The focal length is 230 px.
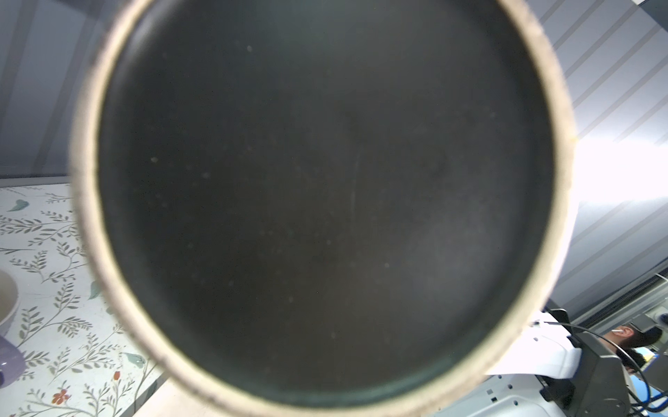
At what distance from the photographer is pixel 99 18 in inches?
13.26

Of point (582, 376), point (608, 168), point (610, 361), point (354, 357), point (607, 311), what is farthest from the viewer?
point (607, 311)

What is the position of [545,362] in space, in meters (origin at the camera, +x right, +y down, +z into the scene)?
(0.251, 0.170, 0.278)

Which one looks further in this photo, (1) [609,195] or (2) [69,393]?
(1) [609,195]

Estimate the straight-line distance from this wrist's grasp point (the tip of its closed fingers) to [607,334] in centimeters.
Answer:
83.3

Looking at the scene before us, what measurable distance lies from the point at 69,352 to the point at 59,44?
38.4 cm

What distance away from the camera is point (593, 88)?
49.5 cm

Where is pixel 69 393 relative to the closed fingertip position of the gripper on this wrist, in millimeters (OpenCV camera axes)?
(-299, 144, 170)

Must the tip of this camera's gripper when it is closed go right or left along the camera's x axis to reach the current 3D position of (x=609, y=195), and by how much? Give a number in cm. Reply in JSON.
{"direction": "right", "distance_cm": 61.5}

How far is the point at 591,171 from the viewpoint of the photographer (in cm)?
52.1

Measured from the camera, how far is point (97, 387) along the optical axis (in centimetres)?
28.1

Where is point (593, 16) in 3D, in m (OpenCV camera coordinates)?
(0.521, -0.363, 0.471)

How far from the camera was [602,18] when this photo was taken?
468 millimetres

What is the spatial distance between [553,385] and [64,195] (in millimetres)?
794

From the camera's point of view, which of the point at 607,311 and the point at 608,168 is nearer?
the point at 608,168

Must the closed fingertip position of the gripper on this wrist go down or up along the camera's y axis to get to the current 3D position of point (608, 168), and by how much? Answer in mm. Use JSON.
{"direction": "up", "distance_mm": 134}

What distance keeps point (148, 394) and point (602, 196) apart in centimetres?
91.1

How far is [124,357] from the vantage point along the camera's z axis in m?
0.32

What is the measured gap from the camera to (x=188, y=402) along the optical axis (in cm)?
32.5

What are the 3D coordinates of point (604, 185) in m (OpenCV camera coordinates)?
(0.603, -0.048, 0.521)

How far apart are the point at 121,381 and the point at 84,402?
35 mm

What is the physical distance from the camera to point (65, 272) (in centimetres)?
33.4

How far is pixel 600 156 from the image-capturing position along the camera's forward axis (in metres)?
0.51

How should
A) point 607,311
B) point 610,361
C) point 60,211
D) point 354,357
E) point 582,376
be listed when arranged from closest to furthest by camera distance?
point 354,357 → point 610,361 → point 582,376 → point 60,211 → point 607,311

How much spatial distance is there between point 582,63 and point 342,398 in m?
0.75

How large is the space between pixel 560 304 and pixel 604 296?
0.09 metres

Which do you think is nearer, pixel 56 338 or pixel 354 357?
pixel 354 357
